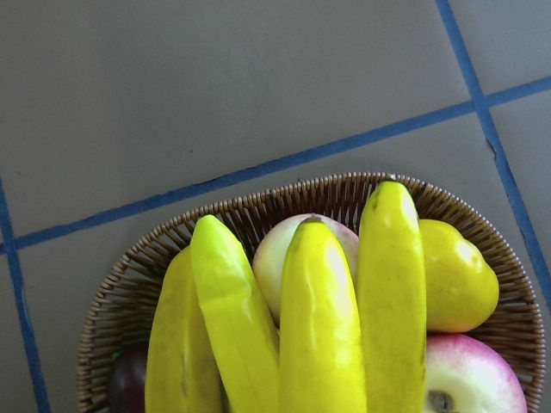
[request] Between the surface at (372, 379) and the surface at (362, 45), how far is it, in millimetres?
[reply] 258 millimetres
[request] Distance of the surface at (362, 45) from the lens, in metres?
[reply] 0.331 metres
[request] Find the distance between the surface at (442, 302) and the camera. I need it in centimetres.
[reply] 23.4 centimetres
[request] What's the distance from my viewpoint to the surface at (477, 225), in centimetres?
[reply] 27.2 centimetres
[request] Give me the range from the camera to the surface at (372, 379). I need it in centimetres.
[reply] 20.0 centimetres
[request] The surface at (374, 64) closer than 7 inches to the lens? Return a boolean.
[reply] False
